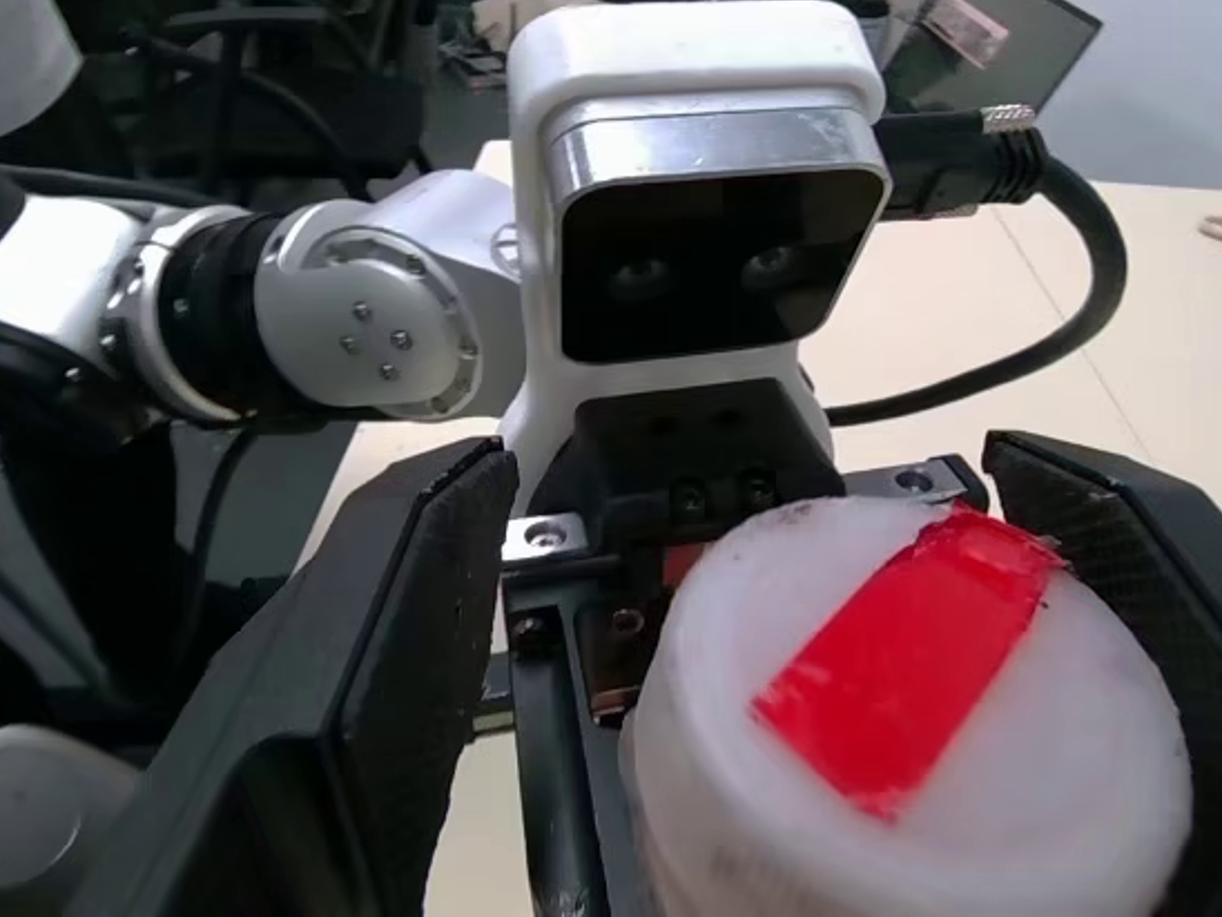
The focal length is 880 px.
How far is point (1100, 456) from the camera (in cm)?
8.8
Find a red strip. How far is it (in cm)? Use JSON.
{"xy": [884, 683], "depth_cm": 6.7}
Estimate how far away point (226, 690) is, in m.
0.06
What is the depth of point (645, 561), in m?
0.13
